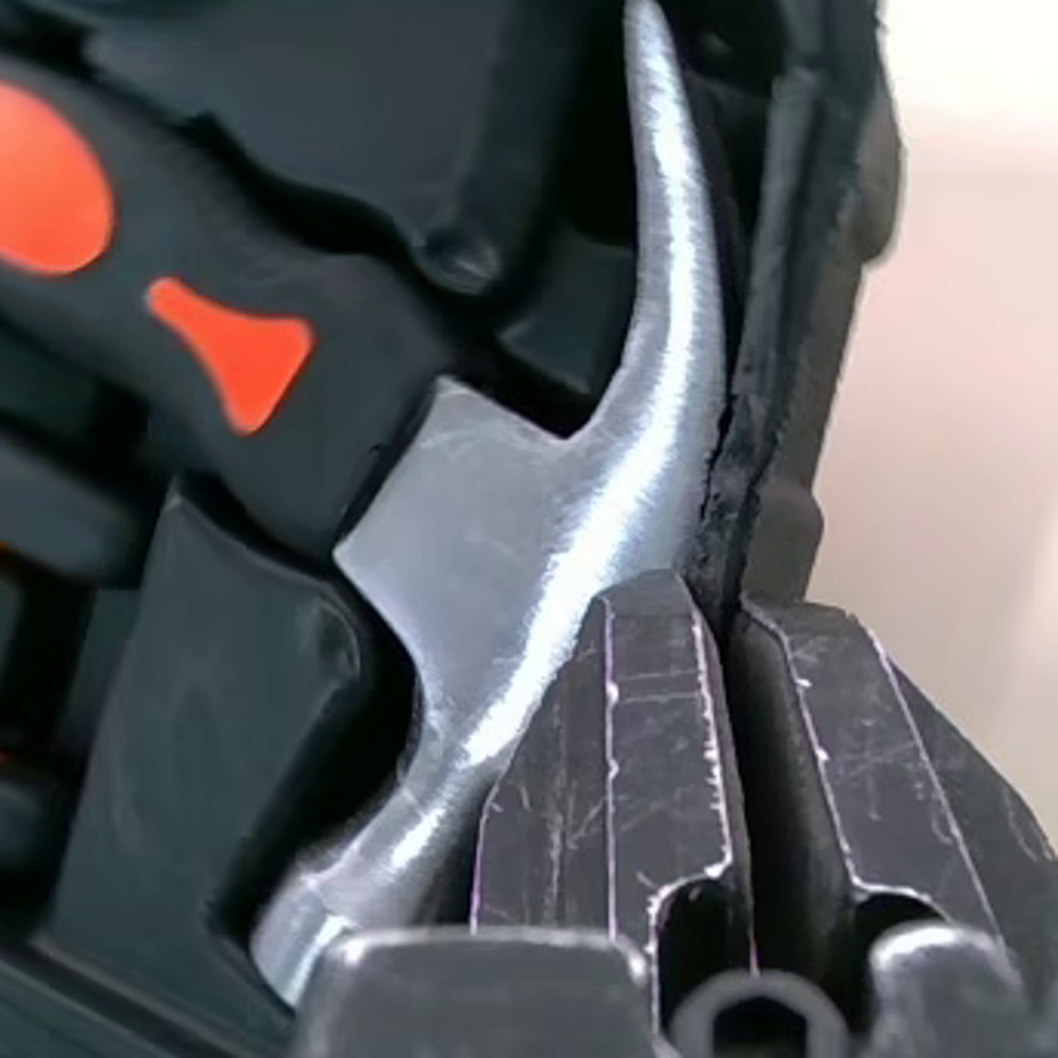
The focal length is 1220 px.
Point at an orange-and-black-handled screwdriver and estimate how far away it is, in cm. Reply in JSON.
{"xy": [109, 238], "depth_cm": 12.9}
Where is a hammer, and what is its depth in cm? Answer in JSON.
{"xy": [499, 527], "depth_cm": 11.2}
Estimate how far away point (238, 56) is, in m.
0.128
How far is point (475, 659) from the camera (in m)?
0.111
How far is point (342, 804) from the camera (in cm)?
12.1
